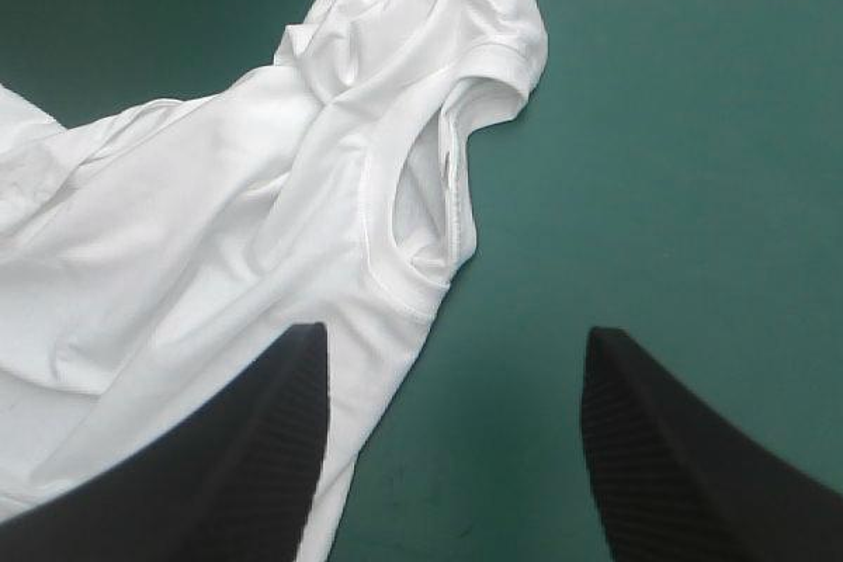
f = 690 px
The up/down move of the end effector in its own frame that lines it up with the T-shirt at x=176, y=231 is 3.6 inches down.
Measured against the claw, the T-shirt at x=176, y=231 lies left.
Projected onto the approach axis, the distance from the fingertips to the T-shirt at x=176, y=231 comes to 10.5 inches.
